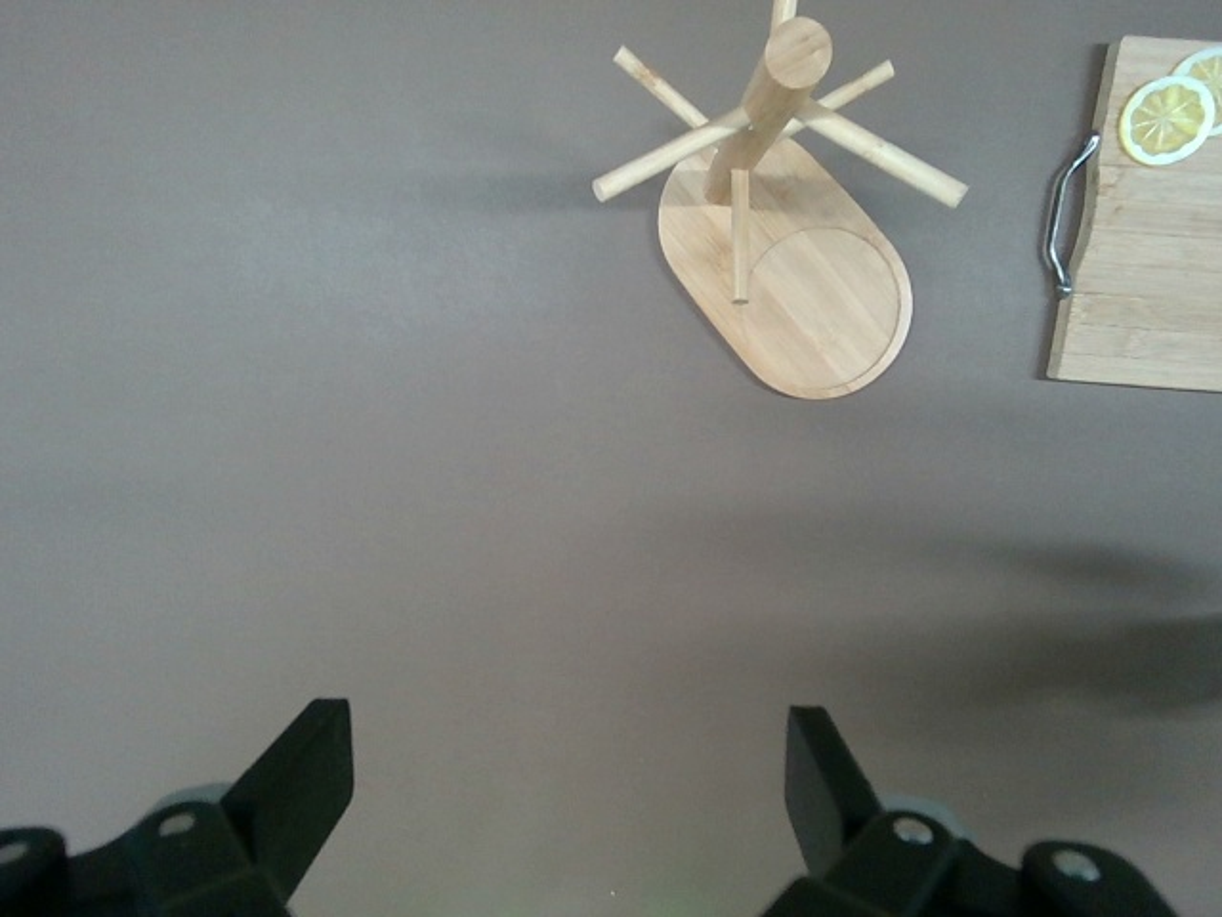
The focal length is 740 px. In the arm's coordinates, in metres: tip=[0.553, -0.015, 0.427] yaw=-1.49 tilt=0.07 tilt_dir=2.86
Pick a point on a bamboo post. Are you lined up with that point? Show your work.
Bamboo post: at (795, 62)
Where the gripper would land: (618, 460)
Gap right in the image ≈ 0.076 m
Gap up in the image ≈ 0.192 m
Image right, in the arm's axes = (cos(yaw), sin(yaw)) = (cos(-1.49), sin(-1.49)) = (0.081, -0.997)
Image up, in the arm's axes = (-sin(yaw), cos(yaw)) = (0.997, 0.081)
Move = gap right * image right + gap up * image up = 0.076 * (0.081, -0.997) + 0.192 * (0.997, 0.081) = (0.198, -0.060) m
Target = tip + move = (0.553, -0.015) + (0.198, -0.060) = (0.751, -0.075) m
Distance to move = sqrt(0.198^2 + (-0.060)^2) = 0.207 m
Lined up (within 0.02 m)? 0.207 >= 0.02, so no
